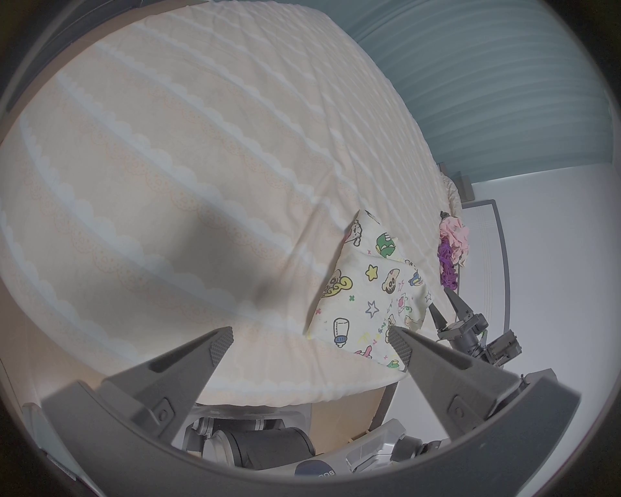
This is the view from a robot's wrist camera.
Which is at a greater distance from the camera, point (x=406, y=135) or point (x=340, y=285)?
point (x=406, y=135)

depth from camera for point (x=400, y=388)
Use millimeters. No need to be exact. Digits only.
1009

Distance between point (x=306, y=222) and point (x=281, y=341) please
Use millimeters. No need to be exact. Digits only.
139

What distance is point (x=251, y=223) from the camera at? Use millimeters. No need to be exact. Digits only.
160

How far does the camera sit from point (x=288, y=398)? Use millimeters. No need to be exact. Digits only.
164

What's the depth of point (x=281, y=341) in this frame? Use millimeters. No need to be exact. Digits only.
166

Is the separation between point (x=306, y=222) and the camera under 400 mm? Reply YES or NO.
YES

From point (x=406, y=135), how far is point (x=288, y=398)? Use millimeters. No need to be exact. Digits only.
924

